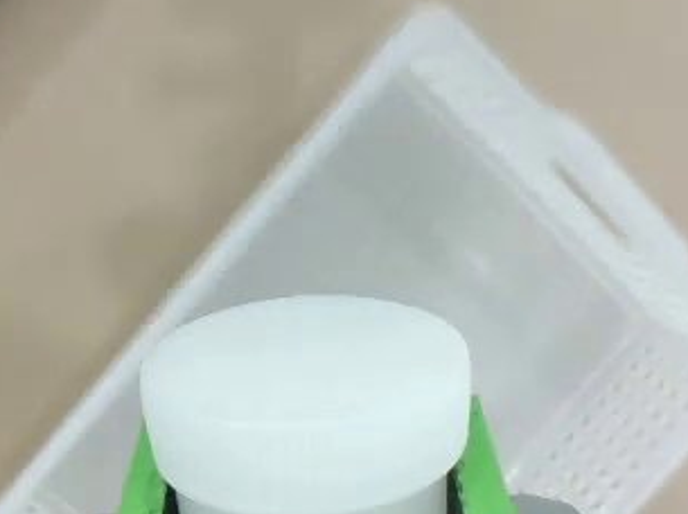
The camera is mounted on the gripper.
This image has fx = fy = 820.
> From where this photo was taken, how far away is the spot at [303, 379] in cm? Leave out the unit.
11.4
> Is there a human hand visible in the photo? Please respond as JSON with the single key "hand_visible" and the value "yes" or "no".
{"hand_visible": "no"}
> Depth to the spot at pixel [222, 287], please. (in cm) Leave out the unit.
35.8
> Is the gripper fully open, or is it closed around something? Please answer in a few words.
Closed around a white object
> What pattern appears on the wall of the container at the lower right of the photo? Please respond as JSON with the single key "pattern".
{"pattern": "rows of small dots or perforations"}
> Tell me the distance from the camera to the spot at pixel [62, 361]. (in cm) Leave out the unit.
35.4
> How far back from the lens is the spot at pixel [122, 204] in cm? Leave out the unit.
34.4
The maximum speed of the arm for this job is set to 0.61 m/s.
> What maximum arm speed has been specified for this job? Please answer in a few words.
0.61 m/s
